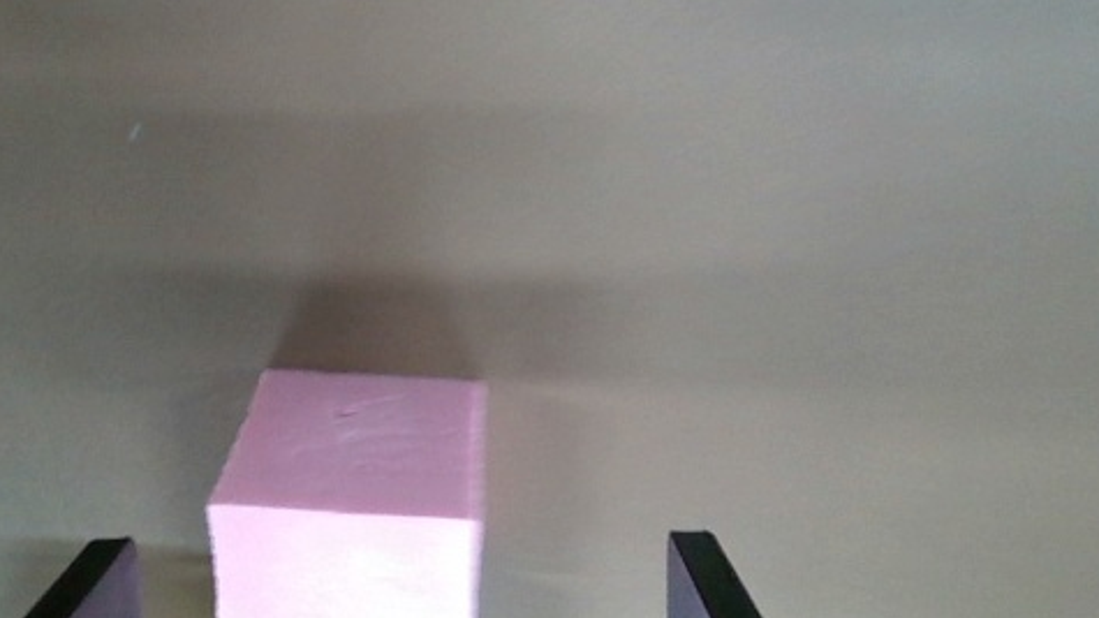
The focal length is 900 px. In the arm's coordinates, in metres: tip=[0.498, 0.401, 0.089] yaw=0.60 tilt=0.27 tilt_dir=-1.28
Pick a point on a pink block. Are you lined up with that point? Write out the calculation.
Pink block: pixel (348, 498)
Where the gripper would land: (446, 326)
Error right in the picture ≈ -0.018 m
Error up in the picture ≈ -0.016 m
Picture right, in the arm's axes = (cos(yaw), sin(yaw)) = (cos(0.60), sin(0.60)) = (0.825, 0.565)
Picture up, in the arm's axes = (-sin(yaw), cos(yaw)) = (-0.565, 0.825)
Move = error right * picture right + error up * picture up = -0.018 * (0.825, 0.565) + (-0.016) * (-0.565, 0.825) = (-0.006, -0.023) m
Target = tip + move = (0.498, 0.401) + (-0.006, -0.023) = (0.492, 0.378) m
Length of the move = sqrt((-0.006)^2 + (-0.023)^2) = 0.024 m
Lined up (within 0.02 m)? 0.024 >= 0.02, so no
